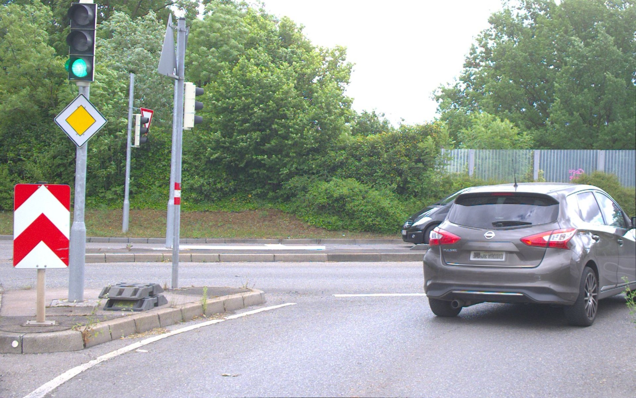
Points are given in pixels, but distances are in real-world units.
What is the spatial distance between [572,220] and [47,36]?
25.2 metres

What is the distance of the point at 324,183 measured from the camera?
106 feet

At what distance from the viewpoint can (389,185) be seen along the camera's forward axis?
1271 inches

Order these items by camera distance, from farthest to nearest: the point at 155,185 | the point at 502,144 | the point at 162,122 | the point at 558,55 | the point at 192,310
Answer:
the point at 558,55 → the point at 502,144 → the point at 155,185 → the point at 162,122 → the point at 192,310

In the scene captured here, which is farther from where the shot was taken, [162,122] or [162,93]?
[162,93]

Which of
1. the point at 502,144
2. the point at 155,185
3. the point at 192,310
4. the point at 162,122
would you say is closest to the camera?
the point at 192,310

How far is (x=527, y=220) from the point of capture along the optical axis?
1161cm

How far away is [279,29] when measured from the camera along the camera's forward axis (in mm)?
34513

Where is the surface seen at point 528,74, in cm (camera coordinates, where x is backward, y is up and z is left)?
(-5953, 625, -1117)

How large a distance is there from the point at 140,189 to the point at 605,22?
33711 millimetres

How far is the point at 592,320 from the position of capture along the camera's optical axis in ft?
38.1

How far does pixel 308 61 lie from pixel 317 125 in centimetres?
261

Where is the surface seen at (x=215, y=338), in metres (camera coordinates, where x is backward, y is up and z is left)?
(-10.94, -1.37, 0.97)

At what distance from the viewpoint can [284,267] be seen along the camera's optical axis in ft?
63.9

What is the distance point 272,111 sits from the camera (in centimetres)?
3173

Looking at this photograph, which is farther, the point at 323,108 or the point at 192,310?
the point at 323,108

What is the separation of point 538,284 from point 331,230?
20.3 metres

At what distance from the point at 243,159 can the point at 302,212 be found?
2.29m

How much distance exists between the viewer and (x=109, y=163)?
32120mm

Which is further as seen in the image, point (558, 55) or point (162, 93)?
point (558, 55)

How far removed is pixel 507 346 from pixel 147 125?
21047 millimetres

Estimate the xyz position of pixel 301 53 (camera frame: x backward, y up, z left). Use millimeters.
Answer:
(-34007, 4191, 437)

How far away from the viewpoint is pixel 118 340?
1032cm
